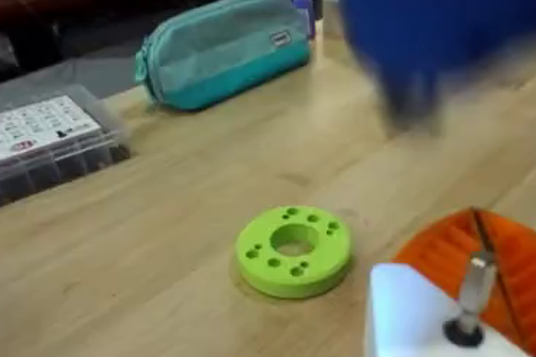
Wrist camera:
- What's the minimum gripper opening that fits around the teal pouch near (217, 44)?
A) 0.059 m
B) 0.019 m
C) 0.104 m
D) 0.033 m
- C
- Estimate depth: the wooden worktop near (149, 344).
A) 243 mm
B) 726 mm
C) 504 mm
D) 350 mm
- D
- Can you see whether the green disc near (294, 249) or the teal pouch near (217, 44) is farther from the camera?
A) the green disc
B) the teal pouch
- B
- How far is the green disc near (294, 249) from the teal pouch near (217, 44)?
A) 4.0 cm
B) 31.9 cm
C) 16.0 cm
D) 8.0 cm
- B
